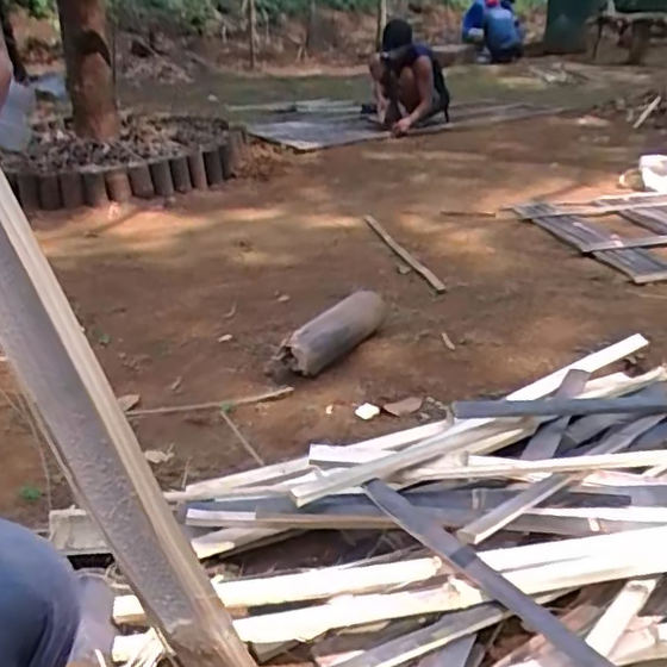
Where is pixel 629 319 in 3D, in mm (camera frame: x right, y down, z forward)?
(755, -35, 1715)

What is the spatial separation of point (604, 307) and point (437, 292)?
44.3cm

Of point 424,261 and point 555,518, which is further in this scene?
point 424,261

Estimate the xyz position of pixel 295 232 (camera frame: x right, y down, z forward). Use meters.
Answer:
(-0.140, -0.376, 2.512)

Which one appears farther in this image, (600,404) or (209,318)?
(209,318)

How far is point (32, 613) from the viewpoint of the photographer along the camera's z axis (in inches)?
15.48

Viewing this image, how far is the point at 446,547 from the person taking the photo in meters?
0.84

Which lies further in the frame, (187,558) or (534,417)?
(534,417)

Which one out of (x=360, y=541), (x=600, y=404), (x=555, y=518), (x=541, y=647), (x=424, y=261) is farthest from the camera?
(x=424, y=261)

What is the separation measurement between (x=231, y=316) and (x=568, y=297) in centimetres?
92.2

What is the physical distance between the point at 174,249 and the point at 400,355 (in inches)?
48.93

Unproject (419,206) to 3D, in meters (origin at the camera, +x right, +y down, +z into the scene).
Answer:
(0.356, -0.523, 2.772)

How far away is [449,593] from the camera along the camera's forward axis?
80.4cm

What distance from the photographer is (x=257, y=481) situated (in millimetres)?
1108

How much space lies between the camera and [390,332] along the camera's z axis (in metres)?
1.69

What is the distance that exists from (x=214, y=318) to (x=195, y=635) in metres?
1.54

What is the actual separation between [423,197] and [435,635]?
227.1cm

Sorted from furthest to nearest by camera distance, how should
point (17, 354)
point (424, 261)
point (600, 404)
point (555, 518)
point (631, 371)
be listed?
point (424, 261), point (631, 371), point (600, 404), point (555, 518), point (17, 354)

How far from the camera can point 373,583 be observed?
0.84m

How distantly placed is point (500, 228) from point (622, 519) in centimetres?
169.8

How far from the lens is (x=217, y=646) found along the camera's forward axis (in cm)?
31.8

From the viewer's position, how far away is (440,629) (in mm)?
762

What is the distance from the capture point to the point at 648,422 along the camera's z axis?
115.4cm
